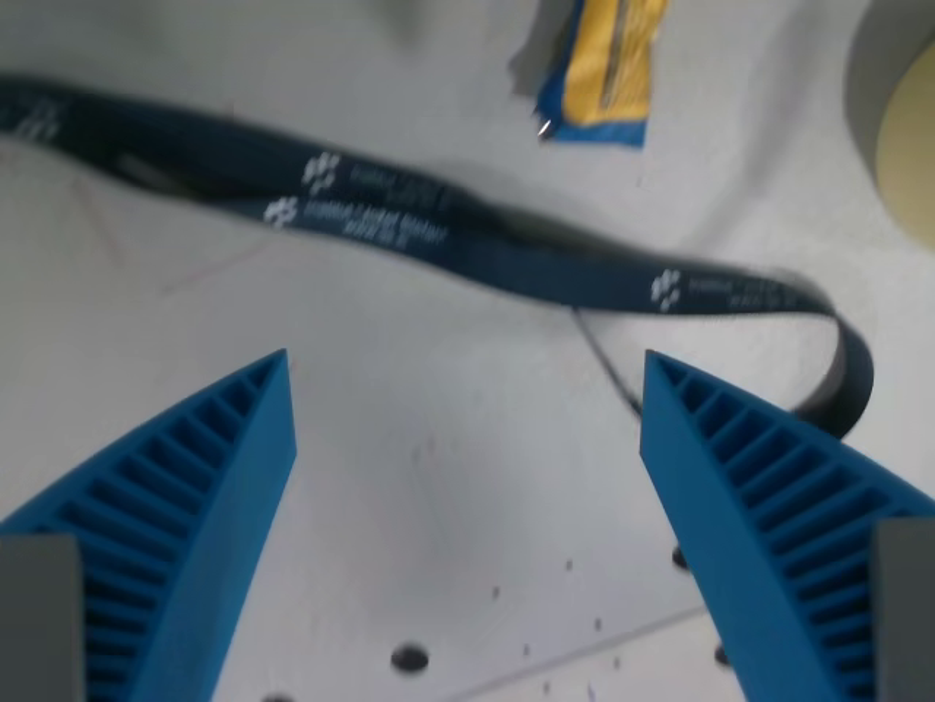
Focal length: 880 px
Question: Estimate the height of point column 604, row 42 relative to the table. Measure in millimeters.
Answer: 32mm.

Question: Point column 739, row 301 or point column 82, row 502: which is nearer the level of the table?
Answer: Point column 739, row 301.

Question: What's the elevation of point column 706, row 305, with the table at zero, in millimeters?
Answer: 15mm.

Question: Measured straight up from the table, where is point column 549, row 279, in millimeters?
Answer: 20mm.

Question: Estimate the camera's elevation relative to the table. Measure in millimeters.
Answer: 330mm.

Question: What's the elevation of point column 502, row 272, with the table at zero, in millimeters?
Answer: 18mm.

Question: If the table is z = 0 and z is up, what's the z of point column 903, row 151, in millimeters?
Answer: 18mm.

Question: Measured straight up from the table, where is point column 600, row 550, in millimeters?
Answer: 0mm.

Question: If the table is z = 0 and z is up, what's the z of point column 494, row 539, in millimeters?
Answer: 0mm.

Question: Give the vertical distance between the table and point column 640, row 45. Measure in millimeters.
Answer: 32mm.

